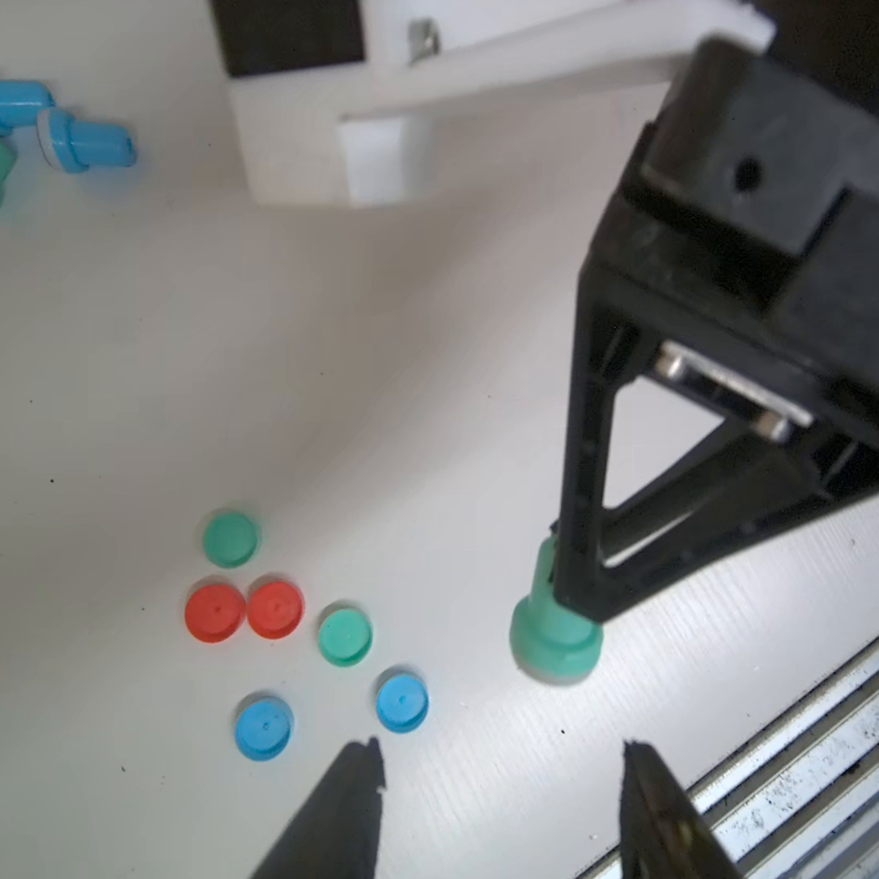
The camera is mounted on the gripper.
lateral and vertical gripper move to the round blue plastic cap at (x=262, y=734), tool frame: 0.12 m left, 0.14 m down
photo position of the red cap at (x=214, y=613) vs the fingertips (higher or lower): higher
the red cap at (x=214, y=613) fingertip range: 0.22 m
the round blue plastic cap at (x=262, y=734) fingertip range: 0.22 m
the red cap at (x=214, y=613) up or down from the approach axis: down
